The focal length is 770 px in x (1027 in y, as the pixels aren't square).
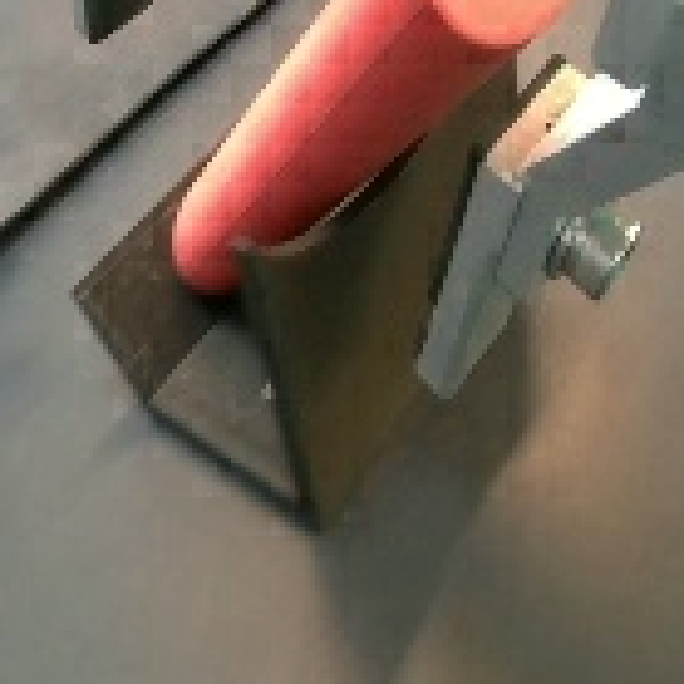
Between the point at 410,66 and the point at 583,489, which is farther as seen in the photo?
the point at 583,489

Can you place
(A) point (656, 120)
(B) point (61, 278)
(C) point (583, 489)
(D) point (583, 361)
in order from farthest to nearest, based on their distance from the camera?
(B) point (61, 278)
(D) point (583, 361)
(C) point (583, 489)
(A) point (656, 120)

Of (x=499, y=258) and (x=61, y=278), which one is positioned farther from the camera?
(x=61, y=278)

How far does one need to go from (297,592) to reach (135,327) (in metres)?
0.10

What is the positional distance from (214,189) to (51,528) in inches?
3.93

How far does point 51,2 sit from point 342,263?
286 millimetres

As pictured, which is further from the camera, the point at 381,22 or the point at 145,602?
the point at 145,602

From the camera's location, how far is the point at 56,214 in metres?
0.38

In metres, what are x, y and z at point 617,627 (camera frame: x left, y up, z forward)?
(-0.062, -0.049, 0.191)

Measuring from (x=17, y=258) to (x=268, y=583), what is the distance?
0.700ft

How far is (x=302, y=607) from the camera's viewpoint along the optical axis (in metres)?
0.21

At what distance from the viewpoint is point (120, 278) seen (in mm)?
266

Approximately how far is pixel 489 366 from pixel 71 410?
0.15 metres

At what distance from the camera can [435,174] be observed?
0.23m

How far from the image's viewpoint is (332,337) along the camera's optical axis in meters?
0.21

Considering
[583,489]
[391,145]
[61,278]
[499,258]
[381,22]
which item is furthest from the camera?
[61,278]

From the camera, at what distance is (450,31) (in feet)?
0.51

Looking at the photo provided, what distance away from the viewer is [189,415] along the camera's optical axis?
0.831ft

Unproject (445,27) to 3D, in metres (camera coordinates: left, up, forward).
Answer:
(-0.020, 0.046, 0.154)

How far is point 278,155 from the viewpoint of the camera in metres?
0.21

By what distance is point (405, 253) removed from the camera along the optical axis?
227mm

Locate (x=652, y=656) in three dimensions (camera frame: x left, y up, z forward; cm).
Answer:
(-6.8, -5.3, 18.6)

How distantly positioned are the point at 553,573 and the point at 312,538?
64mm
